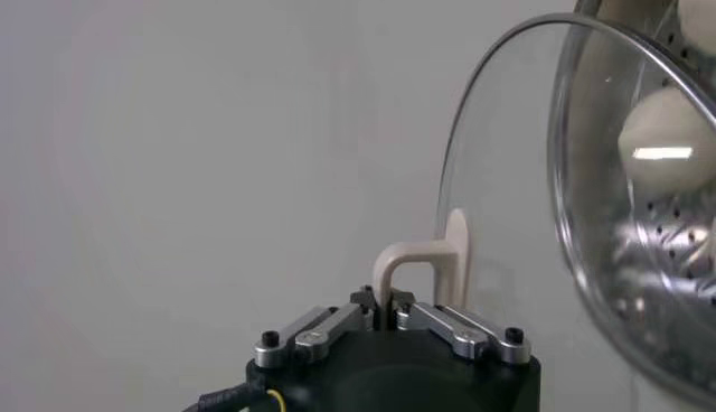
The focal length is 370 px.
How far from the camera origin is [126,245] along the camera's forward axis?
628mm

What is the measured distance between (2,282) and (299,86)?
2.120 ft

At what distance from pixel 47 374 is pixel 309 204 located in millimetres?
582

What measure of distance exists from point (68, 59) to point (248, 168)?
359 millimetres

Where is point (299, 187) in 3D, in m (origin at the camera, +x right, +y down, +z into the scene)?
(-0.099, -0.035, 0.583)

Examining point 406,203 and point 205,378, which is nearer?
point 406,203

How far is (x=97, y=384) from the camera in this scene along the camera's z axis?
65.4 centimetres

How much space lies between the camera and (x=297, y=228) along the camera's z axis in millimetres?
590

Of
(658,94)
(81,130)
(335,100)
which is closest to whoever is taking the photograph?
(658,94)

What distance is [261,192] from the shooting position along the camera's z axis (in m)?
0.59

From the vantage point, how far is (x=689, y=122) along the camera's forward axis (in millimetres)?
246

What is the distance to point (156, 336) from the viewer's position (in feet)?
2.09

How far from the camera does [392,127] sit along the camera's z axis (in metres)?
0.56

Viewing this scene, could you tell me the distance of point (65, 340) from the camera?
0.66 meters

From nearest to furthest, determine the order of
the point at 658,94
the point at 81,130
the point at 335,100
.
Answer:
the point at 658,94, the point at 335,100, the point at 81,130

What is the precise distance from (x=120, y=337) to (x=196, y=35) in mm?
532

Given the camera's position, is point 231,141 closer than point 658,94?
No

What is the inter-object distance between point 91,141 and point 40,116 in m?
0.10

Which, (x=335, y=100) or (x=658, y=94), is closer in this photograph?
(x=658, y=94)

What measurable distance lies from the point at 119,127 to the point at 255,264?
1.066 ft

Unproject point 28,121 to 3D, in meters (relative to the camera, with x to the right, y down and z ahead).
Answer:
(-0.574, -0.151, 0.627)

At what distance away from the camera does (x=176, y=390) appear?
2.098 ft

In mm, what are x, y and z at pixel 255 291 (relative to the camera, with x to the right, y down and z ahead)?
(-176, 136, 609)
